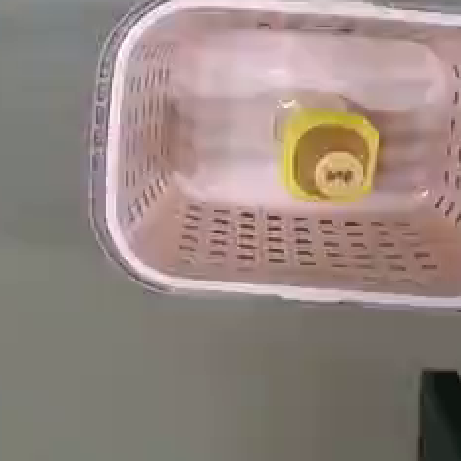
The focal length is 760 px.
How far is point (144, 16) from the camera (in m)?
0.474
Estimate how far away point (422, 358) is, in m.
0.693
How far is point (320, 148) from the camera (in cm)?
47.4
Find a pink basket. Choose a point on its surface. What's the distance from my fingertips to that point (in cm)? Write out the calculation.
Where the fingertips would meet: at (200, 381), depth ≈ 15.6 cm
Pink basket: at (458, 89), depth ≈ 62.5 cm
Ahead = object depth − fingertip depth = 62.5 − 15.6 = 46.9 cm
Right of the fingertips ≈ 18.7 cm
Down from the fingertips ≈ -8.8 cm
Total distance = √(ahead² + right² + down²) = √(46.9² + 18.7² + (-8.8)²) = 51.3 cm
